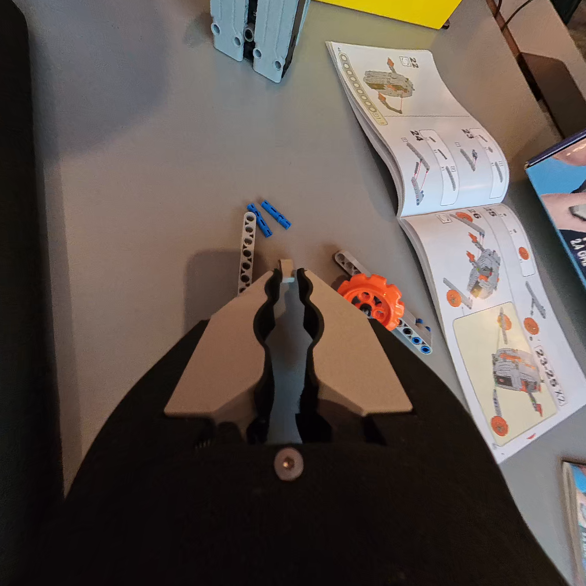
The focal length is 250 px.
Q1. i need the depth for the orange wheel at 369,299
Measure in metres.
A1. 0.143 metres or so.

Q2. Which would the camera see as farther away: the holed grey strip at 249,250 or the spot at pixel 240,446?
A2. Probably the holed grey strip at 249,250.

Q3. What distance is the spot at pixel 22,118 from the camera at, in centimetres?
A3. I'd say 12.8 centimetres.

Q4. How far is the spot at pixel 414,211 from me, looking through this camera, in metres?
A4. The spot at pixel 414,211 sits about 0.197 metres away.

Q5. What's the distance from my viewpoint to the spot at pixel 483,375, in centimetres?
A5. Estimated at 18.0 centimetres.

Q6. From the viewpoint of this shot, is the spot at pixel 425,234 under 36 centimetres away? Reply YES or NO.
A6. YES

